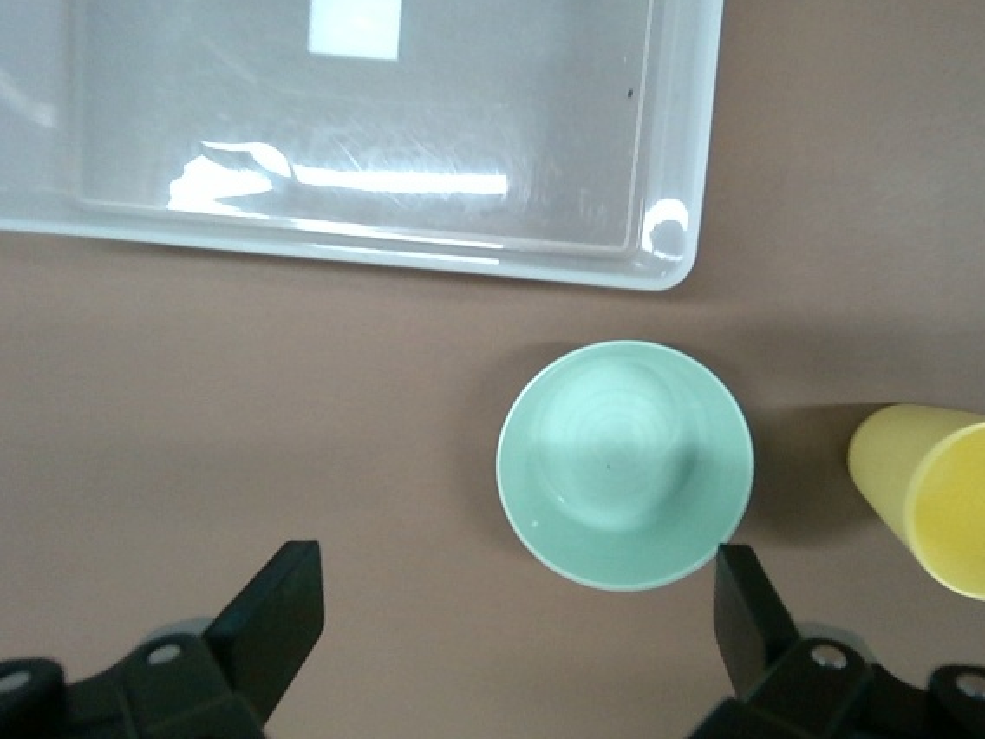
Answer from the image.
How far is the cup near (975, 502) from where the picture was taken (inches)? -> 12.8
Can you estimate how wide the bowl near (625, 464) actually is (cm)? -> 12.0
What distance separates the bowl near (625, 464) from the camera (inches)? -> 14.1
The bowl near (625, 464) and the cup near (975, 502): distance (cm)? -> 17.1
